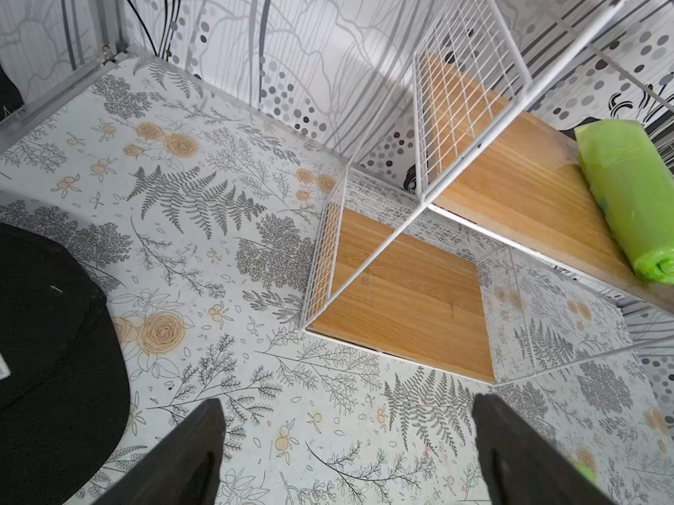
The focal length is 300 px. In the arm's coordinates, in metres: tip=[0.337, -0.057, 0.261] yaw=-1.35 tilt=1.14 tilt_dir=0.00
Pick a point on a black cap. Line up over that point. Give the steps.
Black cap: at (2, 316)
Going straight down, the gripper lands at: (227, 448)
Offset right in the picture ≈ -0.171 m
Offset up in the picture ≈ 0.066 m
Picture right, in the arm's axes = (cos(yaw), sin(yaw)) = (cos(-1.35), sin(-1.35)) = (0.219, -0.976)
Picture up, in the arm's axes = (-sin(yaw), cos(yaw)) = (0.976, 0.219)
Move = offset right * picture right + offset up * picture up = -0.171 * (0.219, -0.976) + 0.066 * (0.976, 0.219) = (0.027, 0.181) m
Goal = tip + move = (0.337, -0.057) + (0.027, 0.181) = (0.364, 0.124) m
Length of the move = sqrt(0.027^2 + 0.181^2) = 0.183 m
Lined up to begin with (within 0.02 m)? 0.183 >= 0.02, so no
